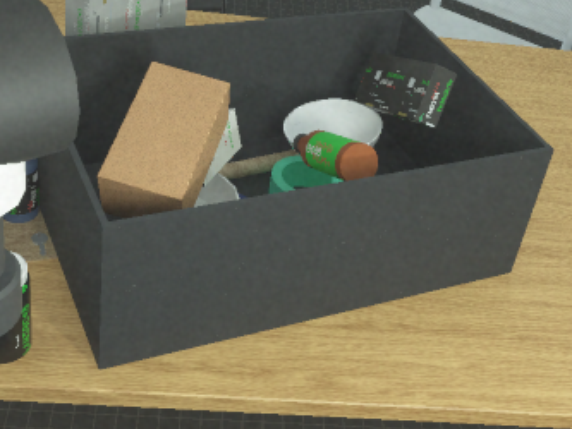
In camera coordinates, the bottle at pixel (337, 155) has a depth of 1.24m.
The distance between the lens and the box at pixel (406, 88) is 1.35m.
Measured point to point, the box at pixel (406, 88) and pixel (304, 103) are 0.26m apart.
In this image, the depth of pixel (294, 124) is roughly 1.48m.
Relative to the camera, pixel (232, 421) is deeper than pixel (304, 103) by 0.47m.
Straight-line distance, the bottle at pixel (337, 155) to pixel (294, 124): 0.26m.
Judging by eye, pixel (212, 196) is 1.37m from the camera.
From the lens, pixel (442, 313) is about 1.32m away.
